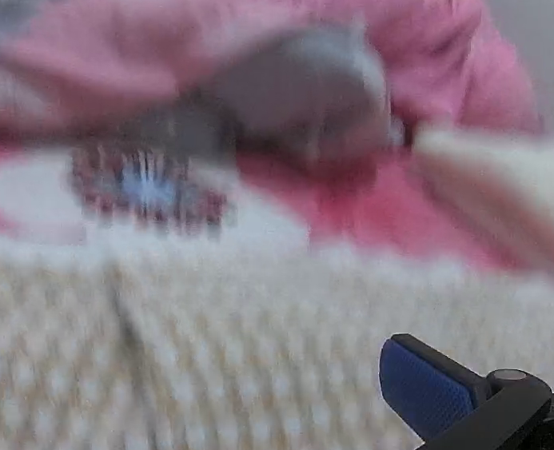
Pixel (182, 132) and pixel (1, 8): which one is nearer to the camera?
pixel (1, 8)

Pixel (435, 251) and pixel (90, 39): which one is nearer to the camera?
pixel (90, 39)

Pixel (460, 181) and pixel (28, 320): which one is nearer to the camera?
pixel (28, 320)

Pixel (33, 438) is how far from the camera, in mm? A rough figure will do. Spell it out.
one hundred fifty-three millimetres

